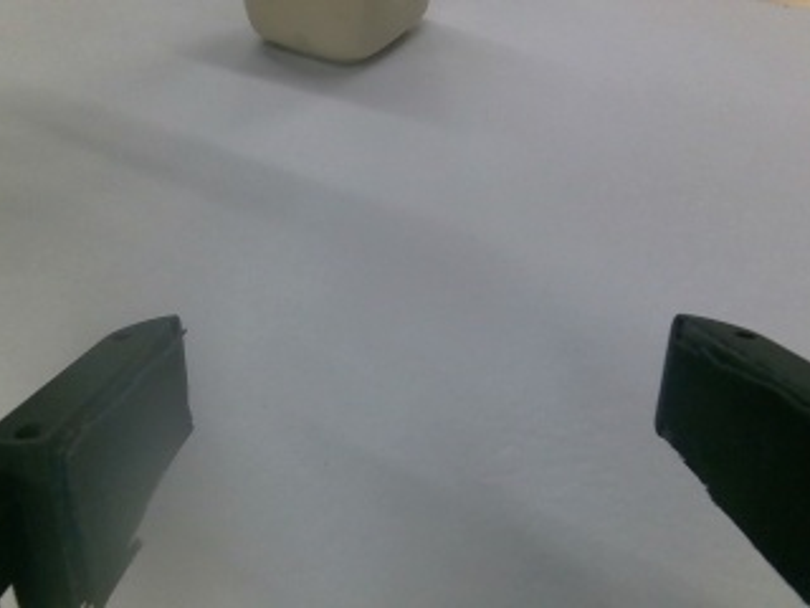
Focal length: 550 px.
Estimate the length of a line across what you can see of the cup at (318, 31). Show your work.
True size ≈ 7.9 cm
Edges: (256, 31), (408, 31)
Size in the image = 408 - 256 = 152 px
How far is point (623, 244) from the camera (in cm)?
19.1
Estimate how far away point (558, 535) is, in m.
0.130
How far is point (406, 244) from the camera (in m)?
0.195
